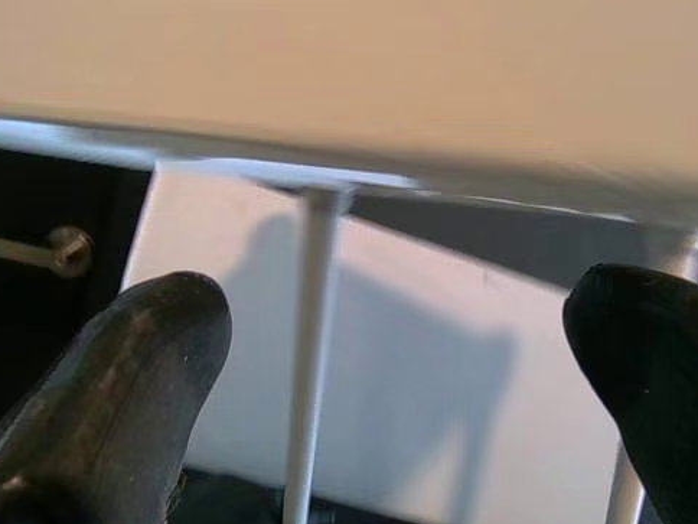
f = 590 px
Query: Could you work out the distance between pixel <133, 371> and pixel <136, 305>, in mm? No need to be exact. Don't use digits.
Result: twelve millimetres
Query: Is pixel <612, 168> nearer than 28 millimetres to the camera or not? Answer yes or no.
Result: no
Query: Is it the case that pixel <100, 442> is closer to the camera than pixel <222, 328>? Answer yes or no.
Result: yes
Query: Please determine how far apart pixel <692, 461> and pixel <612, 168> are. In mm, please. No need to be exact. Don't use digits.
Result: thirty-seven millimetres
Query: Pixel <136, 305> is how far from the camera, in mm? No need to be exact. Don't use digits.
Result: seventy-six millimetres
